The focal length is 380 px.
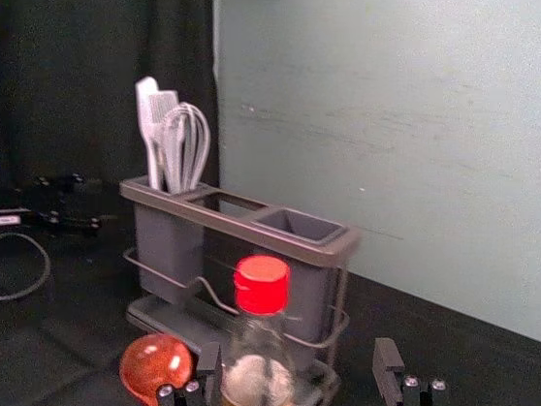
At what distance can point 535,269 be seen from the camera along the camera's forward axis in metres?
0.691

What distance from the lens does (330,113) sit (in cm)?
85.3

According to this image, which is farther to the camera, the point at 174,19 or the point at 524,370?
the point at 174,19

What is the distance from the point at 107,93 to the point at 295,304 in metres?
0.782

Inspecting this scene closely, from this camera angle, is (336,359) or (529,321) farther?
(529,321)

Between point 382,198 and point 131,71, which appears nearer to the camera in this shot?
point 382,198

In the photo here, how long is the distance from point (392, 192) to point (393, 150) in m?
0.089

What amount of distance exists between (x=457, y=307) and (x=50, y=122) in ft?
3.132

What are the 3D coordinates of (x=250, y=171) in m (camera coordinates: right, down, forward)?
(-0.053, -0.085, 1.023)

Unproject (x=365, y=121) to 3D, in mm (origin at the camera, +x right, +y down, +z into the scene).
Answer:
(200, -172, 810)

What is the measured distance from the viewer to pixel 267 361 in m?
0.199

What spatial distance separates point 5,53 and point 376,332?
826 mm

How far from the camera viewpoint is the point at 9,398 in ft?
1.047

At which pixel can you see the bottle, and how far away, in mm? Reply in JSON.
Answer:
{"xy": [257, 367], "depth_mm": 198}

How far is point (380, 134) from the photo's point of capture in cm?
79.8

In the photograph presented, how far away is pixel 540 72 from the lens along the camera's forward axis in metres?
0.620

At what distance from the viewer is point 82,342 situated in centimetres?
38.7

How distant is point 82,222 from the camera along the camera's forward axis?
431 mm
